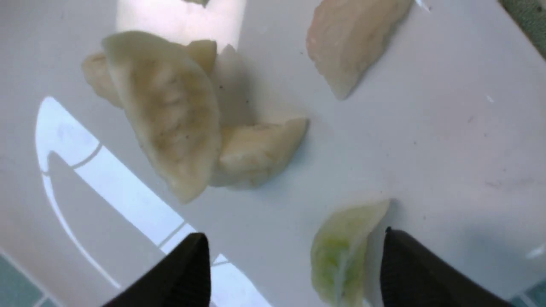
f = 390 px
How far is the plate near 448,128 located from the point at 428,104? Measure in cm. Leave out the unit.
1.2

How far does the camera sit from the plate near 448,128? Measure in cm. Leave out the unit.
15.1

How far away does the point at 492,100 sit from the point where this was shot? Measure in cm. Leave out the unit.
14.2

Hey, which is nearer the camera, the point at 486,76 or the point at 93,186?
point at 486,76

Work out how far the point at 428,104 is from the camera's viewpoint. Measure in cm. Leave out the unit.
14.9

